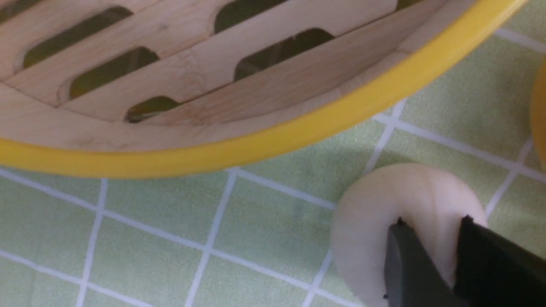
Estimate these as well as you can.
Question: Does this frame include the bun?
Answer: Yes.

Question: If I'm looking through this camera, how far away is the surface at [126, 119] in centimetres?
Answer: 12.0

